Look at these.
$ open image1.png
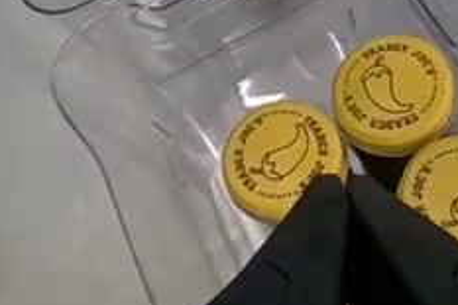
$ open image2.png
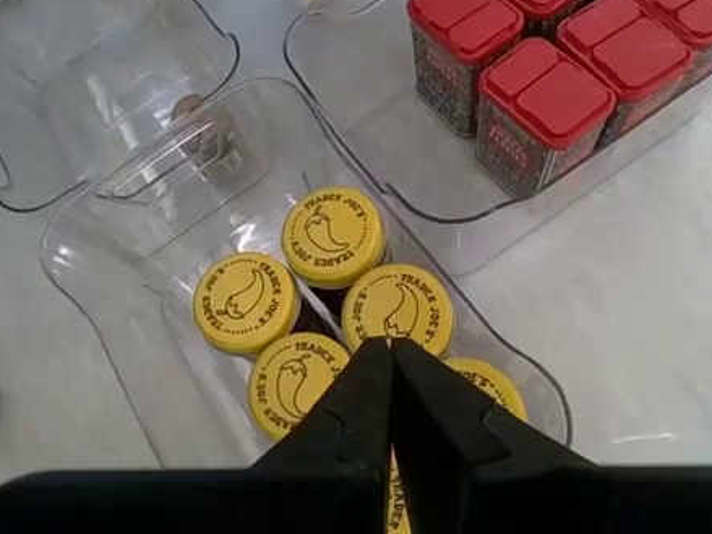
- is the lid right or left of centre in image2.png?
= left
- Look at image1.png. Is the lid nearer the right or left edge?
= right
